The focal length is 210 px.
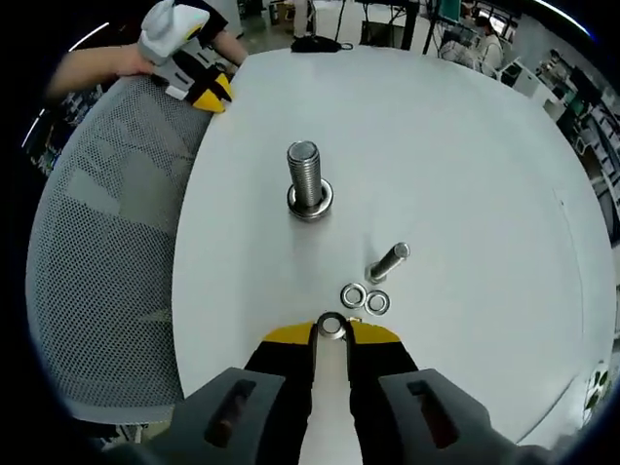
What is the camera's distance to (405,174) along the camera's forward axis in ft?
0.603

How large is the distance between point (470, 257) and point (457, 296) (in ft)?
0.133

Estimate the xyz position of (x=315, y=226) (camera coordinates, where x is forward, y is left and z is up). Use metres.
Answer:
(0.169, -0.004, 0.005)

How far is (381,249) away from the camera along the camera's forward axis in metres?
0.158

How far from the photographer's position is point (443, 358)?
0.118 meters

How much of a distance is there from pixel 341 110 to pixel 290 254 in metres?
0.192

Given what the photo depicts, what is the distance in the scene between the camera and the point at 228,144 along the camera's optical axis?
0.217 m

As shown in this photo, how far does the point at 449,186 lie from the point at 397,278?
0.390 ft

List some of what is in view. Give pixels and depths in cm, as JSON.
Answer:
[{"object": "washer", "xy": [331, 326], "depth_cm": 12.9}, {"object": "white table", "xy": [467, 155], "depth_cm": 19.3}, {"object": "small bolt", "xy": [388, 262], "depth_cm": 10.8}, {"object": "upright threaded stud", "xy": [306, 179], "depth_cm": 12.6}]

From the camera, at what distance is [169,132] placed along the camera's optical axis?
0.683ft

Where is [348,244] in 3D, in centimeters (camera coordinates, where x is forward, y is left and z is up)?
(16.2, -3.1, -0.9)

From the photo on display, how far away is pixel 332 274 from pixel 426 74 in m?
0.448

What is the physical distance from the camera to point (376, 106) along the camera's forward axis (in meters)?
0.229

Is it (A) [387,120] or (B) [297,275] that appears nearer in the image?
(B) [297,275]

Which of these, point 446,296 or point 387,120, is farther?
point 387,120

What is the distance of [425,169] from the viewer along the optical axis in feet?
0.608

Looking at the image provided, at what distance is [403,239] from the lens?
160 mm
